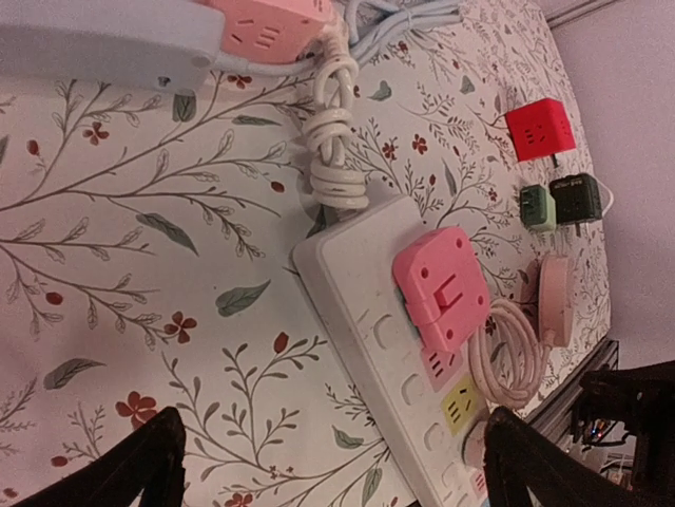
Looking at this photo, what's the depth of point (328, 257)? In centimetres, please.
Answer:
Somewhere near 17.3 centimetres.
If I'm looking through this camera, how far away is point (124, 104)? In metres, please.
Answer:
Somewhere near 0.151 metres.
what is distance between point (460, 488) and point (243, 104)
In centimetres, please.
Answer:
~29.6 centimetres
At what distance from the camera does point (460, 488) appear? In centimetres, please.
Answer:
Roughly 21.3 centimetres.
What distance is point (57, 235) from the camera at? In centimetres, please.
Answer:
Roughly 13.0 centimetres.
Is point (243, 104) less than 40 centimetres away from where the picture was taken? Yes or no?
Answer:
yes
